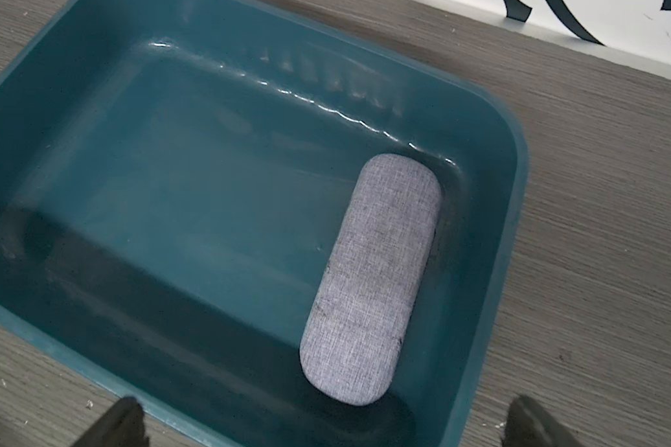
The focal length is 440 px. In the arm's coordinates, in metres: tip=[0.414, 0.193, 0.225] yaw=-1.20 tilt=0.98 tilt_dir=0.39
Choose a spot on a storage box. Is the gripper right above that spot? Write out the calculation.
Storage box: pixel (206, 215)
Where the gripper would land: (342, 426)
Error right in the picture ~ -0.102 m
Error up in the picture ~ 0.129 m
Picture right, in the arm's axes = (cos(yaw), sin(yaw)) = (cos(-1.20), sin(-1.20)) = (0.362, -0.932)
Picture up, in the arm's axes = (-sin(yaw), cos(yaw)) = (0.932, 0.362)
Move = error right * picture right + error up * picture up = -0.102 * (0.362, -0.932) + 0.129 * (0.932, 0.362) = (0.083, 0.142) m
Goal = tip + move = (0.414, 0.193) + (0.083, 0.142) = (0.497, 0.335) m
Distance to move = sqrt(0.083**2 + 0.142**2) = 0.164 m
Lined up (within 0.02 m)? 0.164 >= 0.02, so no
